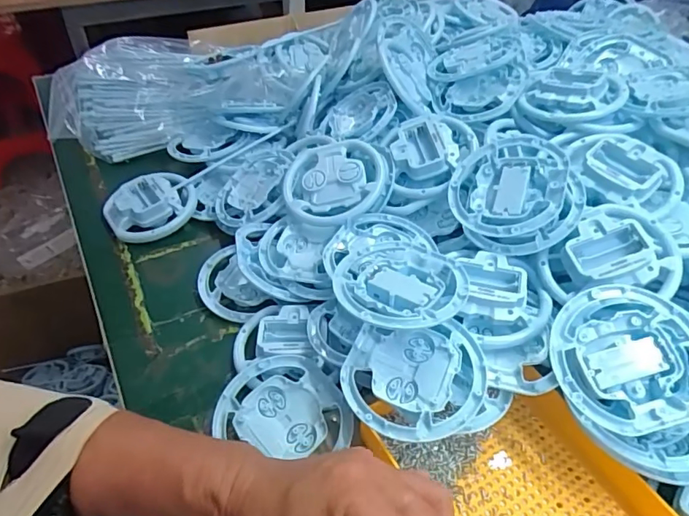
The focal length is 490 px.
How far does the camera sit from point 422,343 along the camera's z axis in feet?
1.249

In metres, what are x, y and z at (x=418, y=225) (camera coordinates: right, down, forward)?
(0.074, -0.032, 0.492)

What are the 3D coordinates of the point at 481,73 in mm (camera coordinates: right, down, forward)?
(156, -211, 564)

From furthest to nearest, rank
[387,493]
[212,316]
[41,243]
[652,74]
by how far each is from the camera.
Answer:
[41,243]
[652,74]
[212,316]
[387,493]

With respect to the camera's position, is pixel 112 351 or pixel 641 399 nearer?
pixel 641 399

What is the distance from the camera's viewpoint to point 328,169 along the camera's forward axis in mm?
510

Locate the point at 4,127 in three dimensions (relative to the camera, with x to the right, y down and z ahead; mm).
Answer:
(-1207, -464, 1754)

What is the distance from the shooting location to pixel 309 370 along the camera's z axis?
40.9 centimetres

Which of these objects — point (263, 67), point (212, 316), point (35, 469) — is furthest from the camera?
point (263, 67)

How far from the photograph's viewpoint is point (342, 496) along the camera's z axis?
23.3cm

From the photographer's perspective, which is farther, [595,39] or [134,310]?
[595,39]

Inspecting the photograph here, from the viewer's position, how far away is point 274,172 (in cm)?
55.0

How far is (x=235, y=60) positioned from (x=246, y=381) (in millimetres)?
440

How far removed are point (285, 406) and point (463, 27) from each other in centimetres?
61.2

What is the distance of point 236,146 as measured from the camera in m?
0.625

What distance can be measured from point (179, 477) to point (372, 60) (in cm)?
51.7

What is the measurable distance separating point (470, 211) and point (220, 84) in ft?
1.286

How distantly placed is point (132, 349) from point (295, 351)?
0.505ft

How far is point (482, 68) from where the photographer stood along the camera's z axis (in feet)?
1.839

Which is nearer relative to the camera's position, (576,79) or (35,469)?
(35,469)

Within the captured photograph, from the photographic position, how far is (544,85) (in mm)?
529

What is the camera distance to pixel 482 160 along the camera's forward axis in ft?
1.570

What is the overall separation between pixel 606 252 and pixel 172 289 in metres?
0.402
